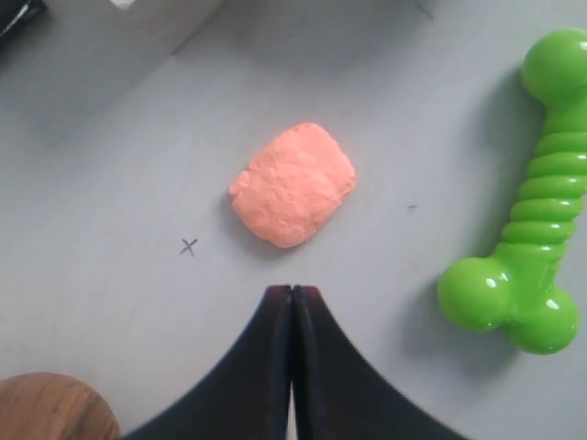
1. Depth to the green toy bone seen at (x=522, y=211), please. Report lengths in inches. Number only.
7.6
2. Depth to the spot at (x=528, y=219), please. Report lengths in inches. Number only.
7.5
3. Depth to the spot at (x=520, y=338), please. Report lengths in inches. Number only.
7.7
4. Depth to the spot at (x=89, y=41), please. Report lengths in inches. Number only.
7.9
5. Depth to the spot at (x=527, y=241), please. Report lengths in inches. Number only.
7.5
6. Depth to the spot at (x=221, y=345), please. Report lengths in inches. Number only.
8.5
